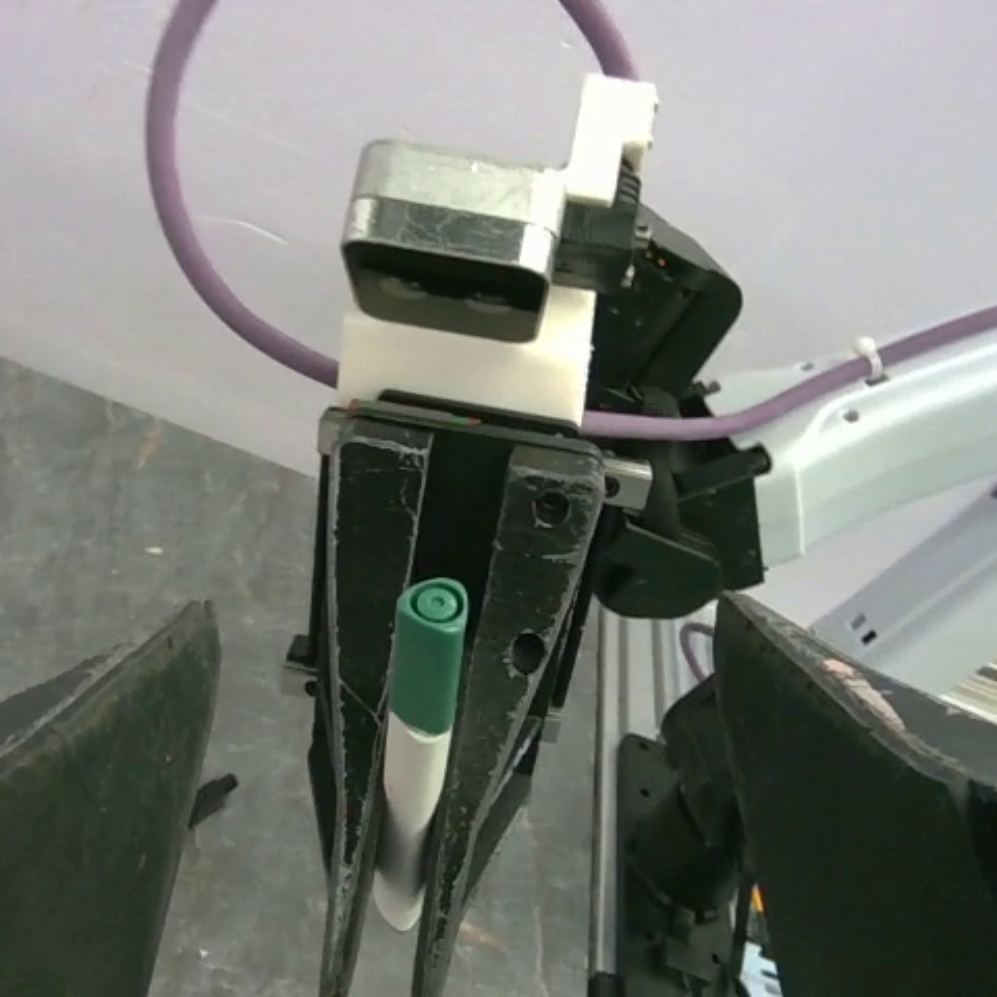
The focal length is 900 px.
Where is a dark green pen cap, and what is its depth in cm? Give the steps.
Location: (433, 603)
Opposite edges: (393, 651), (461, 659)
Size in pixels = sqrt((461 - 393)^2 + (659 - 651)^2) = 68 px
Actual size: about 1.2 cm
Distance from the camera = focal length * actual size / size in pixels = 900 * 1.2 / 68 = 15.9 cm
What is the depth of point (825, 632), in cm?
44.1
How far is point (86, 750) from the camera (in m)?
0.094
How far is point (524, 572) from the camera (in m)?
0.199
